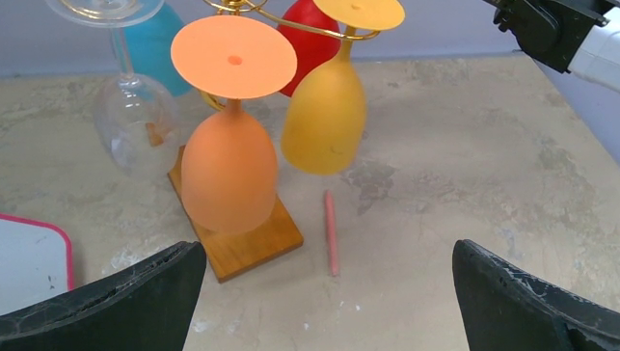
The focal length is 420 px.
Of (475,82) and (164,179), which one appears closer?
(164,179)

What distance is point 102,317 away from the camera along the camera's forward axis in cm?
9.0

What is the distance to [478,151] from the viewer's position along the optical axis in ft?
2.409

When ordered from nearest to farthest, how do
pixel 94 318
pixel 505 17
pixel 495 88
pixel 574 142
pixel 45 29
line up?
1. pixel 94 318
2. pixel 505 17
3. pixel 45 29
4. pixel 574 142
5. pixel 495 88

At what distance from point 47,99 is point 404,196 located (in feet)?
1.853

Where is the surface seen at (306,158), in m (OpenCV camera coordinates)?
(-0.003, -0.017, 0.412)

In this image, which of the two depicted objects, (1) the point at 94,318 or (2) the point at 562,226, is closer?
(1) the point at 94,318

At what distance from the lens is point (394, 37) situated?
849 millimetres

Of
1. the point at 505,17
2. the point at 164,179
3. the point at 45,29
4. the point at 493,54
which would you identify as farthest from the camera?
the point at 493,54

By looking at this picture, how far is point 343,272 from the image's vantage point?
55.9 centimetres

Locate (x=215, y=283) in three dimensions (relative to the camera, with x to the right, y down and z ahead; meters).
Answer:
(-0.116, 0.134, 0.527)

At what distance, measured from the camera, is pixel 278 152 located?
2.173 feet

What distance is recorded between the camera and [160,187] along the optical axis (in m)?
0.597

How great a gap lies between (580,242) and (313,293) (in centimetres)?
46.0

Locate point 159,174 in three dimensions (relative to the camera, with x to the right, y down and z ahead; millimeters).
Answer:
(-141, -1, 407)

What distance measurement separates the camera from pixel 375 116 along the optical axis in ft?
2.454

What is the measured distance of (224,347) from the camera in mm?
485

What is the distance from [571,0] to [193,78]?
1.098 feet

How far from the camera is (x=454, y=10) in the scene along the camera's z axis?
0.824 m

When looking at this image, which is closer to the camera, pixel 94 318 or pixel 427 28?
pixel 94 318

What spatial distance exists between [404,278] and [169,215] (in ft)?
1.088

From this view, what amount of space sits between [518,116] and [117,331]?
87.2 centimetres

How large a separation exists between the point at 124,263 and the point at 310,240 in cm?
23.4
